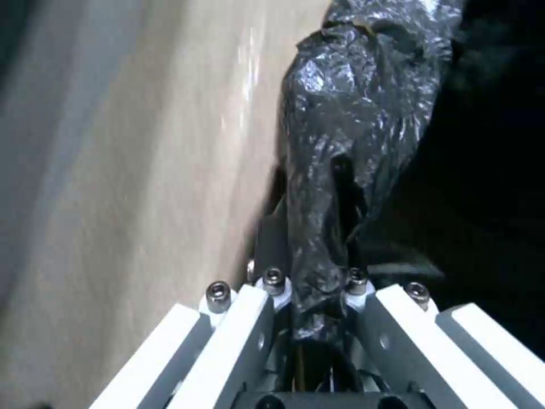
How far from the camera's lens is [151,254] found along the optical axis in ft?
1.314

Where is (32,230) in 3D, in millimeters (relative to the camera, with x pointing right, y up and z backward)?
(-348, -25, -396)

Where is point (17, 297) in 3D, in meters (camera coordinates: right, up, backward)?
(-0.360, -0.096, -0.387)

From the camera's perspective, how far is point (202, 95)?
466 mm

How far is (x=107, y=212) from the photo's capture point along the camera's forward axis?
0.418 meters

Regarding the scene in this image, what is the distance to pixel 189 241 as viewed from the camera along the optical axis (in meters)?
0.404

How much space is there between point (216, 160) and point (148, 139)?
11.4cm

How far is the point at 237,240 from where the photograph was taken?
39.8 cm

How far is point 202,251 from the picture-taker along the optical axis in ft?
1.307

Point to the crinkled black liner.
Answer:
(335, 170)

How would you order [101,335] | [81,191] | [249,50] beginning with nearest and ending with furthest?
[101,335] → [81,191] → [249,50]

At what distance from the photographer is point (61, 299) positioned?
0.387m

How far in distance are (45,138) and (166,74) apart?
0.622 ft

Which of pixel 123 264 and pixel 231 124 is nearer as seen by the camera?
pixel 123 264

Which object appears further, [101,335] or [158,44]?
[158,44]

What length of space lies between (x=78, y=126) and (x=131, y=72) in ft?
0.355

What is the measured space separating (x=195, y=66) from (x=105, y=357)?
1.185 ft

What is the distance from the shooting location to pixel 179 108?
1.510ft
